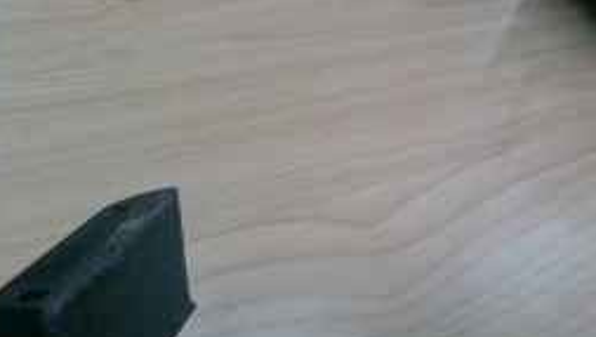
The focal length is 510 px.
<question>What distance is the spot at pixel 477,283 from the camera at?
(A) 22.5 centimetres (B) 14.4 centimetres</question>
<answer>(B) 14.4 centimetres</answer>
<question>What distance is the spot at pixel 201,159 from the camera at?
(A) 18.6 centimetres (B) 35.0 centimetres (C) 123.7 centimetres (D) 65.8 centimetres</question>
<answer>(A) 18.6 centimetres</answer>
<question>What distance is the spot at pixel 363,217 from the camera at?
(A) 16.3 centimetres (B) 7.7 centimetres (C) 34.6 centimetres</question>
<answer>(A) 16.3 centimetres</answer>
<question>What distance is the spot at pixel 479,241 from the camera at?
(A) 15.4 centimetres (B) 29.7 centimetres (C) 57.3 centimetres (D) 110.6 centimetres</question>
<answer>(A) 15.4 centimetres</answer>
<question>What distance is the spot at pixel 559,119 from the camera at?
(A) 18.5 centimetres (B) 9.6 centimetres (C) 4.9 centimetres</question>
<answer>(A) 18.5 centimetres</answer>
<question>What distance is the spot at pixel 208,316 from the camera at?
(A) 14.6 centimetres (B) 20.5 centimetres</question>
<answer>(A) 14.6 centimetres</answer>
